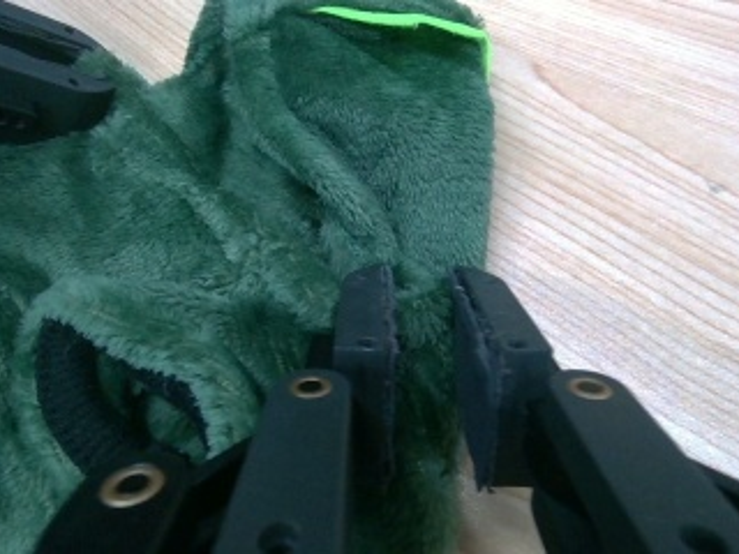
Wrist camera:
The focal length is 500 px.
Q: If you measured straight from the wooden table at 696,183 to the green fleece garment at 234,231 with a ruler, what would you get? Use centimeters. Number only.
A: 10.8
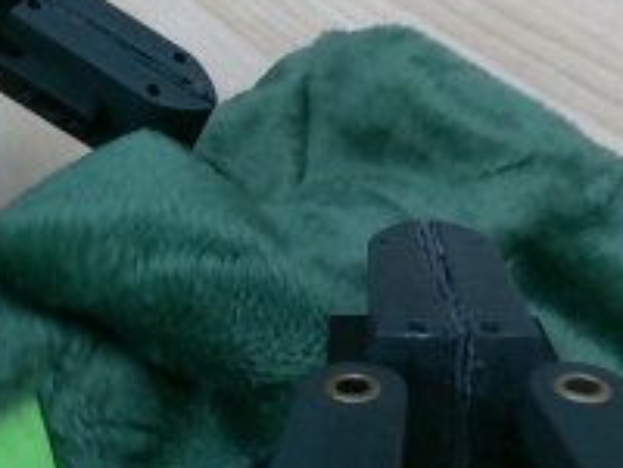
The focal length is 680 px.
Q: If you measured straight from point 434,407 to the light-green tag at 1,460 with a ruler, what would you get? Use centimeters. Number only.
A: 6.0
